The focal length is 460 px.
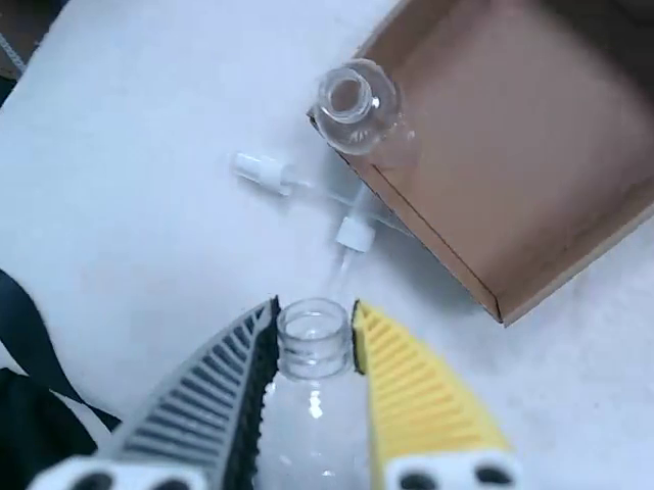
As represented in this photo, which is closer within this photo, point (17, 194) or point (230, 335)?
point (230, 335)

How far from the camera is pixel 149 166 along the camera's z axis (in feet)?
1.19

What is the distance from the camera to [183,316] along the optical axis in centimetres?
35.9

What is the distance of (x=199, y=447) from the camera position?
83 mm

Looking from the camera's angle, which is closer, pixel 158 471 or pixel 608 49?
pixel 158 471

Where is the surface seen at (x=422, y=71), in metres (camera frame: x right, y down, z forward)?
(0.068, -0.111, 0.305)

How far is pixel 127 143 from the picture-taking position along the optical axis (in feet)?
1.21

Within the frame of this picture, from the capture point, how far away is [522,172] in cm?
29.3

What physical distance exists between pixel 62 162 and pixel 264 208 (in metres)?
0.18

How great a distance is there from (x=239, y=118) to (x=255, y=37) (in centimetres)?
5.8

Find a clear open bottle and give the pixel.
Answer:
(312, 407)

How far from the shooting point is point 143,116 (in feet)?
1.20

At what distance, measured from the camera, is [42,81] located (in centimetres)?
38.7

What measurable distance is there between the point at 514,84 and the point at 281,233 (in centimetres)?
18.0

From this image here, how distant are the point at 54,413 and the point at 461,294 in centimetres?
33.2

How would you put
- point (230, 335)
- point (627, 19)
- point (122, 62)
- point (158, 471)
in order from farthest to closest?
1. point (122, 62)
2. point (627, 19)
3. point (230, 335)
4. point (158, 471)

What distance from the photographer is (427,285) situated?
0.31 metres

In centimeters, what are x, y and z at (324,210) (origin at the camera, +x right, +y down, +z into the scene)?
(0.4, -2.1, 32.3)

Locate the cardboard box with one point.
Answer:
[531,275]
